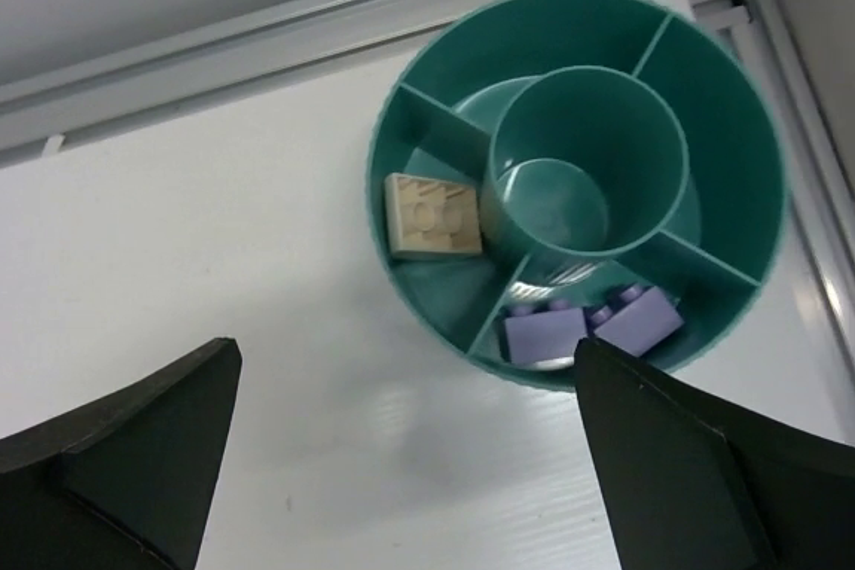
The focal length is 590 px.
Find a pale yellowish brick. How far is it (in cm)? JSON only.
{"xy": [431, 215], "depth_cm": 24.4}
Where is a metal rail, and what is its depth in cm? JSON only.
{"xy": [301, 31], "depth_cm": 34.4}
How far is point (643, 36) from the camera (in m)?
0.226
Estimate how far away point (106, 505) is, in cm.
8.4
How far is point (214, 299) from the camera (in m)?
0.307
